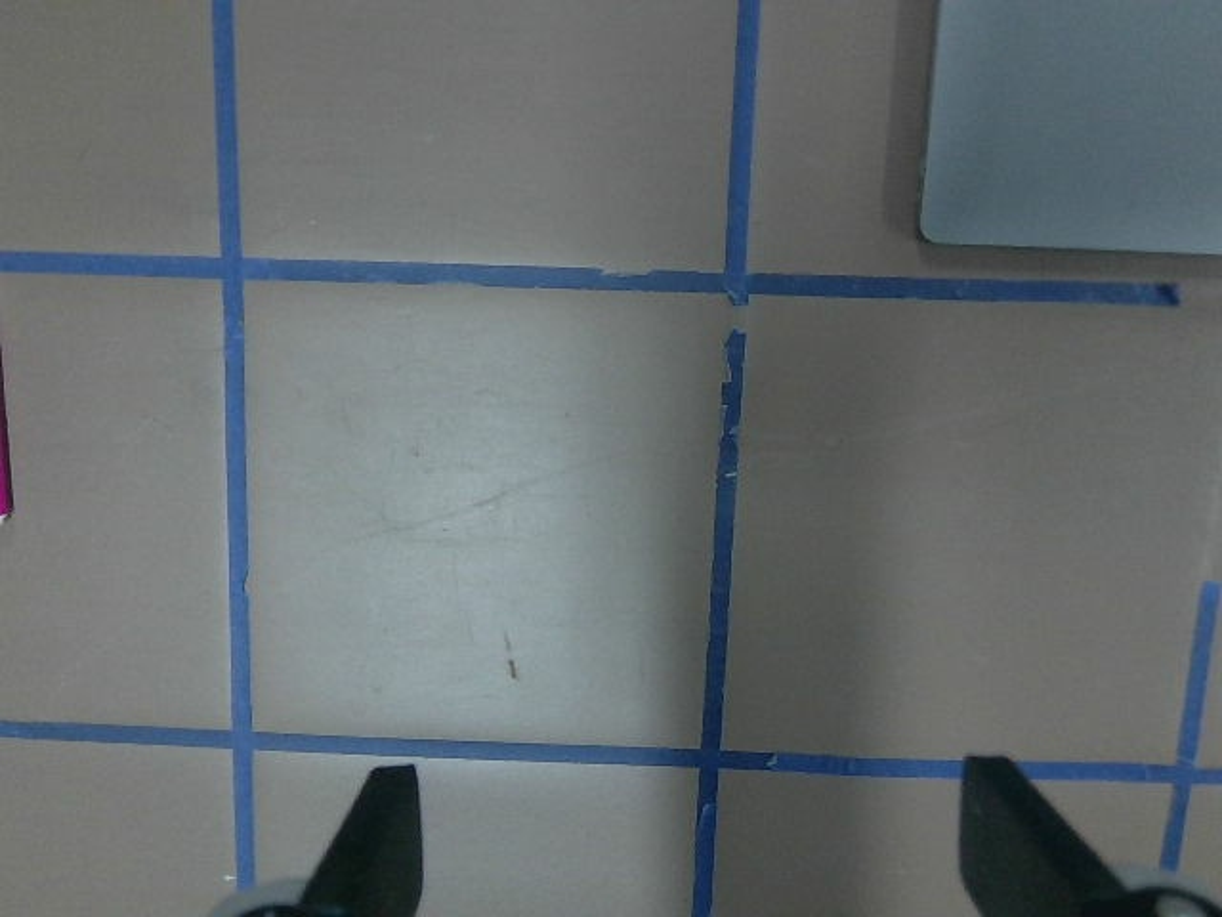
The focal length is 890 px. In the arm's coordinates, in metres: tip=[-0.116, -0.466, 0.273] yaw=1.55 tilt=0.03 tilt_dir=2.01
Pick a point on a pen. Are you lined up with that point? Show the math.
Pen: pixel (6, 430)
Where the gripper would land: (629, 522)
Offset right in the picture: about -0.305 m
Offset up in the picture: about 0.053 m
Picture right, in the arm's axes = (cos(yaw), sin(yaw)) = (cos(1.55), sin(1.55)) = (0.021, 1.000)
Picture up, in the arm's axes = (-sin(yaw), cos(yaw)) = (-1.000, 0.021)
Move = offset right * picture right + offset up * picture up = -0.305 * (0.021, 1.000) + 0.053 * (-1.000, 0.021) = (-0.059, -0.304) m
Goal = tip + move = (-0.116, -0.466) + (-0.059, -0.304) = (-0.175, -0.770) m
Length of the move = sqrt((-0.059)^2 + (-0.304)^2) = 0.310 m
Lined up (within 0.02 m)? 0.310 >= 0.02, so no
